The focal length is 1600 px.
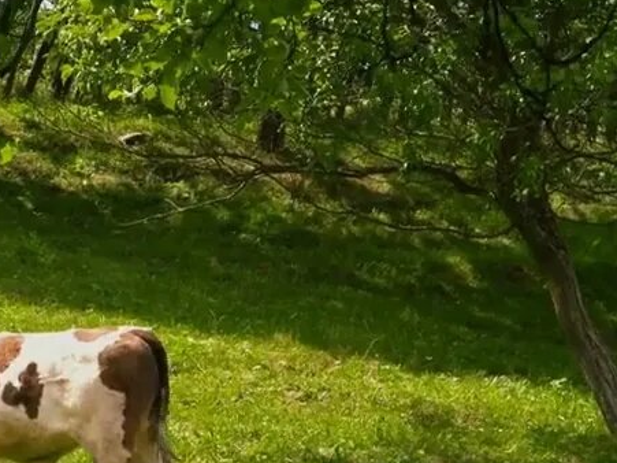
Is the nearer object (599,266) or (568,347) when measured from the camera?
(568,347)

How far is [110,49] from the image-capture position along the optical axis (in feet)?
51.2

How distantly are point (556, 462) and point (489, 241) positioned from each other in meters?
10.6

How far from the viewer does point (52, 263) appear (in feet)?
68.1

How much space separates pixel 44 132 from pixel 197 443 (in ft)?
45.8

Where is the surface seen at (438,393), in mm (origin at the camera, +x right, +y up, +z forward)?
(1391, -1738, 17191)

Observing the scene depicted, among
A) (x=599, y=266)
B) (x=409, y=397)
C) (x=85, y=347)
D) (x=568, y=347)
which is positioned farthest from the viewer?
(x=599, y=266)

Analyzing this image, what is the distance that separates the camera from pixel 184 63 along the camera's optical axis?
6.93 m

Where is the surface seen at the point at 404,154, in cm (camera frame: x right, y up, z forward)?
(96, 77, 1604)

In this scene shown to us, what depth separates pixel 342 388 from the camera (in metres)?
17.0

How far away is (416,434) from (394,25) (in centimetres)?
414

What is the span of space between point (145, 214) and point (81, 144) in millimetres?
2922

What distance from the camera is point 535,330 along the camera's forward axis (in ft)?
69.4

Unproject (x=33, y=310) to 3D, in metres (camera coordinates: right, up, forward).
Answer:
(-3.12, -0.89, 18.06)

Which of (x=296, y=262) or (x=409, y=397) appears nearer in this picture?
(x=409, y=397)

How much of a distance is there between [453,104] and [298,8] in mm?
8164

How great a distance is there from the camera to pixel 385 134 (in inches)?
642

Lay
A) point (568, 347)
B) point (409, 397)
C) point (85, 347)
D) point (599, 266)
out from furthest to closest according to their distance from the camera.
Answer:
point (599, 266) > point (568, 347) > point (409, 397) > point (85, 347)

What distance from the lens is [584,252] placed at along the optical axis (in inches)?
988

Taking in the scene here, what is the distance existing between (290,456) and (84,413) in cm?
533

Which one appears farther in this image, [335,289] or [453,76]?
[335,289]

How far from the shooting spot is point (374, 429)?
1557 cm

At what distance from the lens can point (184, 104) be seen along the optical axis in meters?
18.2
